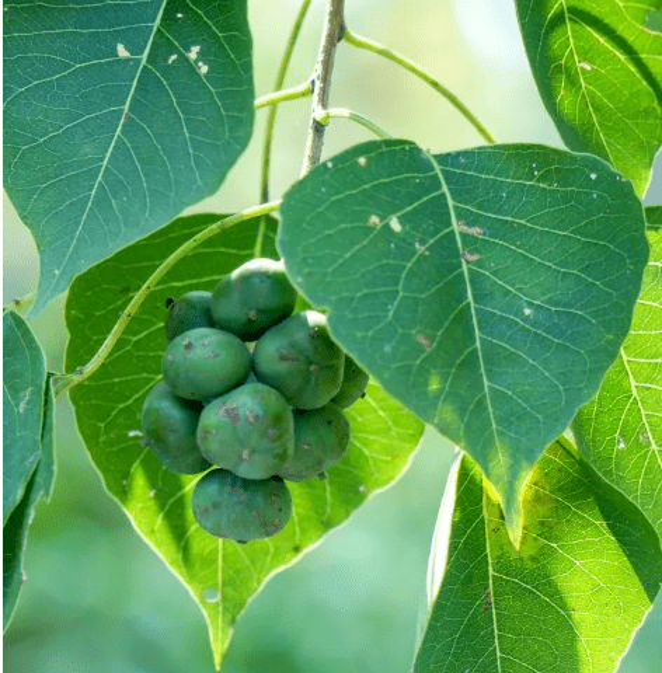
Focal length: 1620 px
What length does the green stem near [143, 293] have?
Roughly 4.0 cm.

how far away is the green fruit cluster near [248, 400] from the camera in this shot
Roughly 20.3 cm.

Which one's nearer, the green leaf near [171, 492] or the round green fruit near [247, 431]?
The round green fruit.

For a two-finger grasp, how wide is the green fruit cluster near [248, 400]?
Roughly 2.7 cm.

Can you estimate how wide the round green fruit near [247, 431] actually is?
Roughly 1.2 cm.

What width must the gripper clear to close on the green leaf near [171, 492]?
Roughly 4.5 cm.

What's the distance from my viewpoint to the green stem near [143, 293]?
Roughly 22.3 cm.

